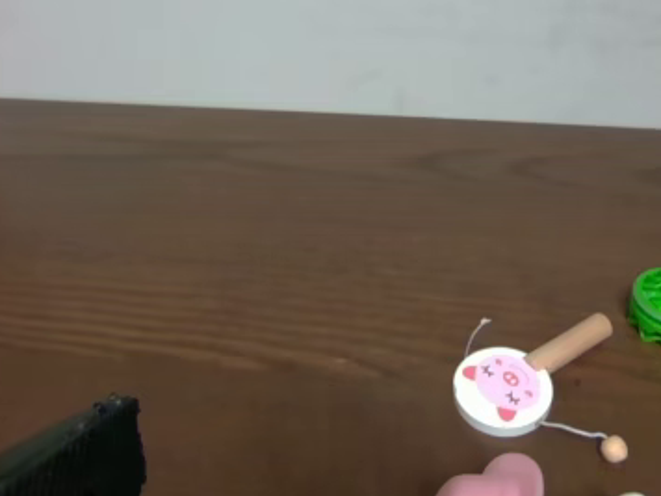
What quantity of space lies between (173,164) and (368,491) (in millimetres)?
358

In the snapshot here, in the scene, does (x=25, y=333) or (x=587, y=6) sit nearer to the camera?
(x=25, y=333)

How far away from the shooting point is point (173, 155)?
1.825ft

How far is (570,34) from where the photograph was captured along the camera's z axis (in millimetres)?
521

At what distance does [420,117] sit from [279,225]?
227 millimetres

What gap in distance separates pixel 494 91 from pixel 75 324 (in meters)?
0.412

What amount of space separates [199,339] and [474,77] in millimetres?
366

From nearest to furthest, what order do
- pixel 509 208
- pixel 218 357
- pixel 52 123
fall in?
pixel 218 357 < pixel 509 208 < pixel 52 123

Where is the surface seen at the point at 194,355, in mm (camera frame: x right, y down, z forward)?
(-73, 58, 348)

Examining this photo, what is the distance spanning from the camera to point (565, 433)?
28.3 centimetres

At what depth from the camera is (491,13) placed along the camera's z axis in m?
0.526

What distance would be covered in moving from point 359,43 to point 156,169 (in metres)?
0.218

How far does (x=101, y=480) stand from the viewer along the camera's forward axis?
3.75 inches

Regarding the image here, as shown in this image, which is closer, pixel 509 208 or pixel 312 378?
pixel 312 378

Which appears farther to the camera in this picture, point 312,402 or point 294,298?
point 294,298

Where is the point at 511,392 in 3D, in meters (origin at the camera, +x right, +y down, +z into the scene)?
(0.090, 0.072, 0.293)

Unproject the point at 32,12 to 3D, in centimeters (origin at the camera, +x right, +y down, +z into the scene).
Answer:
(-28.7, -23.1, 62.5)

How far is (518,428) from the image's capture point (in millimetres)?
281

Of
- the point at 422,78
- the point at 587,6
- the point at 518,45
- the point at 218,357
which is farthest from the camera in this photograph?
the point at 422,78

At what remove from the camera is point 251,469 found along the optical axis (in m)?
0.286

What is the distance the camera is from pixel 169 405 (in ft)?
1.050

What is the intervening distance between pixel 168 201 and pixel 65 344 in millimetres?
157

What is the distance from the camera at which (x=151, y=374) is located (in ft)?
1.113
